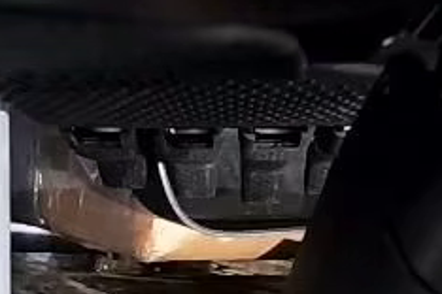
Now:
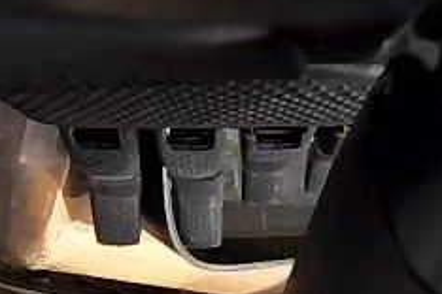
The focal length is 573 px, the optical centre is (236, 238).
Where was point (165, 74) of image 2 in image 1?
on the gripper
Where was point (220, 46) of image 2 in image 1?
on the gripper
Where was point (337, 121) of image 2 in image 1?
on the gripper
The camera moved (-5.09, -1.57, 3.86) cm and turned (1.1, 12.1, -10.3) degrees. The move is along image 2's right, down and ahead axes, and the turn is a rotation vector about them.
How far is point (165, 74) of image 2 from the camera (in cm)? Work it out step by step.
Match in image 1: it moves with the camera, so can't triangulate
Estimated depth ≈ 6.7 cm
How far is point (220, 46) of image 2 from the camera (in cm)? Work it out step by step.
Match in image 1: it moves with the camera, so can't triangulate
Estimated depth ≈ 5.8 cm
